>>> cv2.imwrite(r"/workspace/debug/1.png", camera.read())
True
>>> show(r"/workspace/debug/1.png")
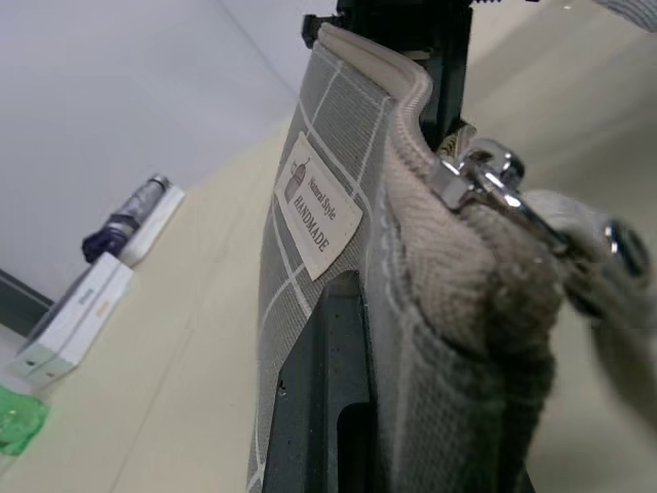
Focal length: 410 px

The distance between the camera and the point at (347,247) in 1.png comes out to 108mm.
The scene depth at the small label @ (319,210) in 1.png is 127mm.
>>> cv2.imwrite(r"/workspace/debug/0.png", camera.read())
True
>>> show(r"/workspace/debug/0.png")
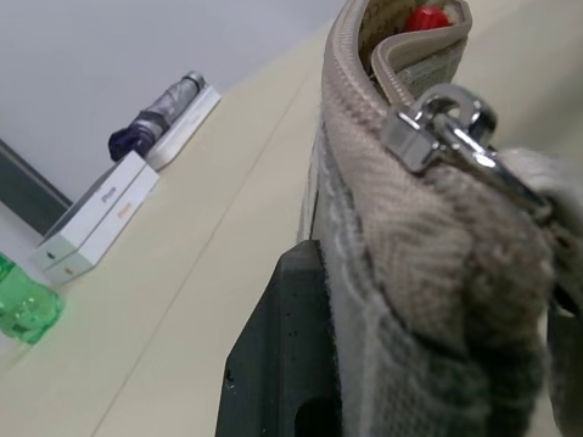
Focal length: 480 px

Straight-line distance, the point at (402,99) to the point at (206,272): 270mm.
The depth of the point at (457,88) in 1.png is 140mm.
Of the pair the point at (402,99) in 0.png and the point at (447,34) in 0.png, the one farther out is the point at (447,34) in 0.png.
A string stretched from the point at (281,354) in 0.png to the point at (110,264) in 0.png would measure 471mm.
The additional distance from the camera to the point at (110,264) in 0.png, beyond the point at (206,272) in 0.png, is 163mm.
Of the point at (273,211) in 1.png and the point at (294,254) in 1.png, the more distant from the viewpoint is the point at (273,211) in 1.png.
